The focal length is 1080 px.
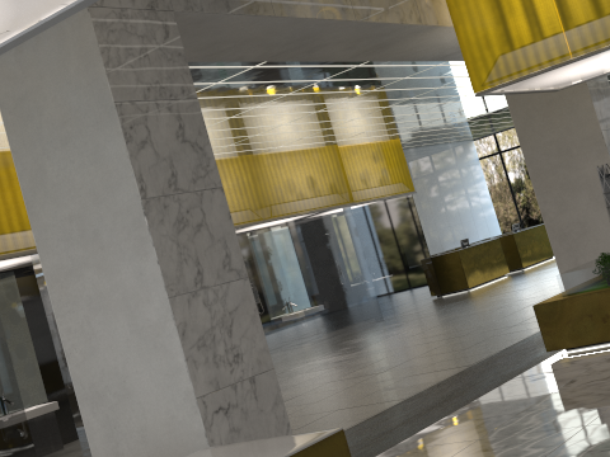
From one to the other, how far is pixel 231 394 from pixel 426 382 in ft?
25.3

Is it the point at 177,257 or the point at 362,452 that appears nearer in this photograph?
the point at 177,257

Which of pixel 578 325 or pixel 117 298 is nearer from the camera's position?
pixel 117 298

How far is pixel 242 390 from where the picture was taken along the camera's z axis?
1104 cm

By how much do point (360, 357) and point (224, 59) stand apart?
11967 mm

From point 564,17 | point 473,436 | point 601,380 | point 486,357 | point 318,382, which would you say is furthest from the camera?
point 318,382

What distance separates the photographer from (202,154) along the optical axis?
11499mm

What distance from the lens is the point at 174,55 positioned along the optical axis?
1153 centimetres

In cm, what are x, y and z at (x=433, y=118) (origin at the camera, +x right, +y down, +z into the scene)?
(410, -359, 3634)

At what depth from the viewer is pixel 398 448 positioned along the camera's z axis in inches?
507

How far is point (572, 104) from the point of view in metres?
22.3

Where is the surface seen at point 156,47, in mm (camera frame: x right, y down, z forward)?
(-1559, -1911, 11320)

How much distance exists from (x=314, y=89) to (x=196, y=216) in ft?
41.1

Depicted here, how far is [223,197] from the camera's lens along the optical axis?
38.1 ft

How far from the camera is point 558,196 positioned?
894 inches

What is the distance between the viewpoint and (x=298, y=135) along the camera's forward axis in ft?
99.4

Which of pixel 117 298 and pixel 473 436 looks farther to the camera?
pixel 473 436

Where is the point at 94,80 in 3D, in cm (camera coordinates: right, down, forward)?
(-210, -148, 1064)

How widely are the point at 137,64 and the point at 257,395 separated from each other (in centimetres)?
362

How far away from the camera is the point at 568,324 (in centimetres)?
1707

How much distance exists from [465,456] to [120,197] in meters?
4.44

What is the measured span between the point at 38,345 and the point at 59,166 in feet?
41.8

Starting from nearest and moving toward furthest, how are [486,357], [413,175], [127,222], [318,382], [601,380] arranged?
[127,222] < [601,380] < [486,357] < [318,382] < [413,175]
